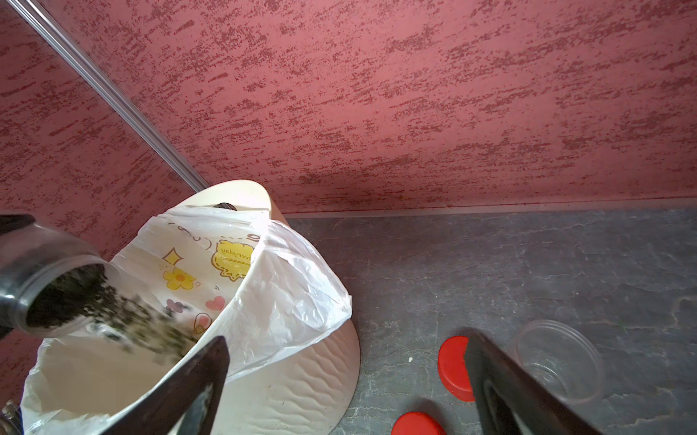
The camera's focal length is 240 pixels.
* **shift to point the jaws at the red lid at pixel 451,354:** right by 14.5 centimeters and down by 22.5 centimeters
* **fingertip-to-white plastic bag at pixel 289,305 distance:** 11.8 centimeters
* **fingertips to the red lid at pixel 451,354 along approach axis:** 15.8 centimeters
